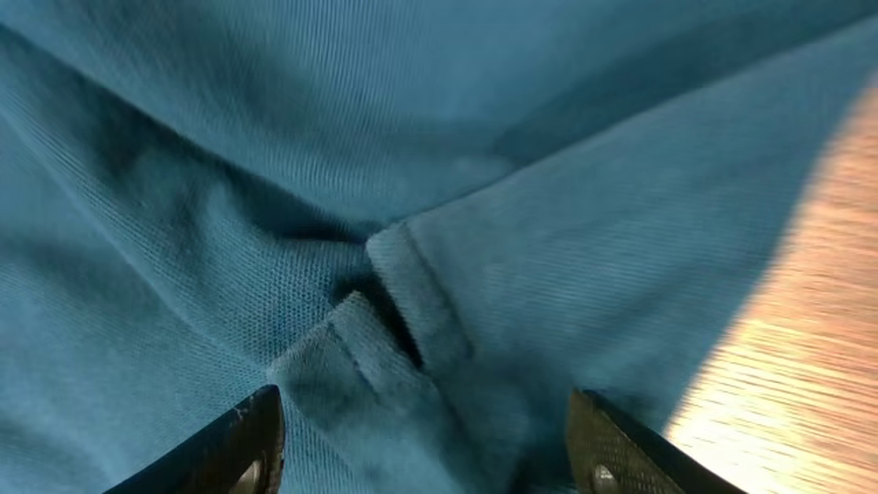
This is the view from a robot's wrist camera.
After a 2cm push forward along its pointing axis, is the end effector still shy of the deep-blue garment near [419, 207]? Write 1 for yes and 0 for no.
1

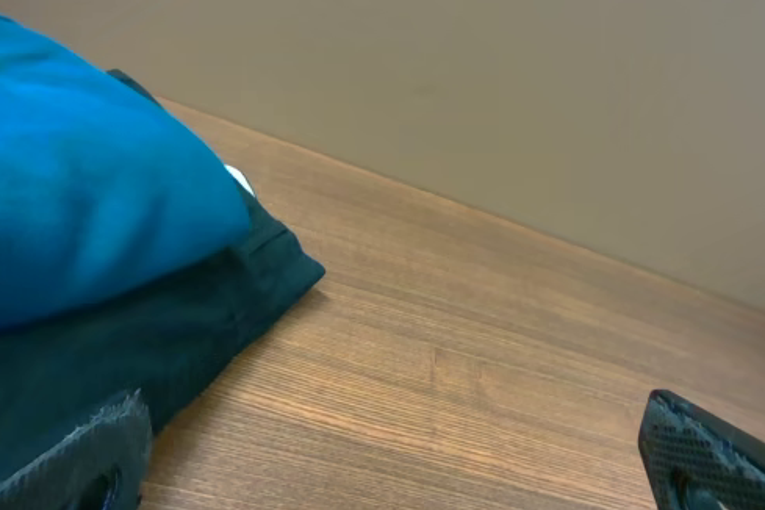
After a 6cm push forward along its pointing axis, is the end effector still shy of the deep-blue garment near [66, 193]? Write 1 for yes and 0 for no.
1

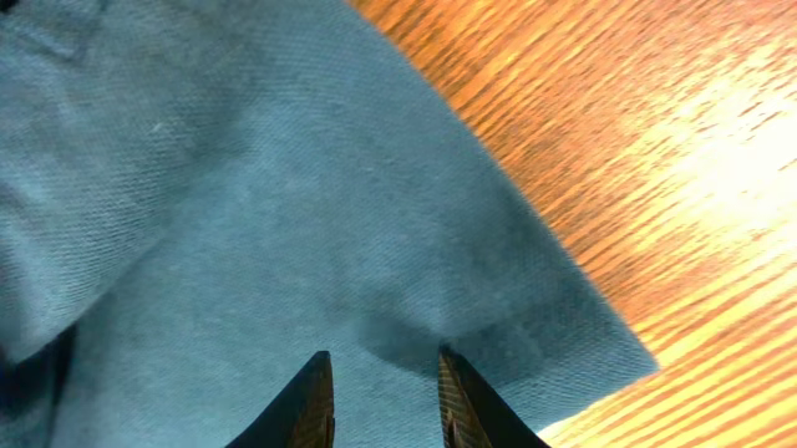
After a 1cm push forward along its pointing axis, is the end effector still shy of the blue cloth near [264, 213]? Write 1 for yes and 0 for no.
1

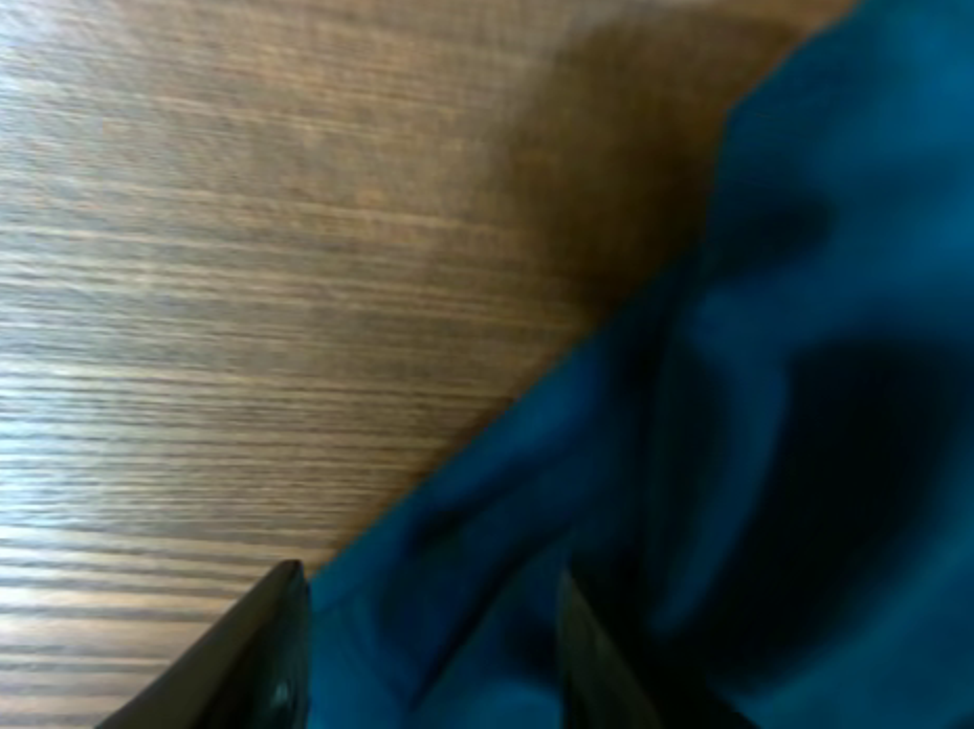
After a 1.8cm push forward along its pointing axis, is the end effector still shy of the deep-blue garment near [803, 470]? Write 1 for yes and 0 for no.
1

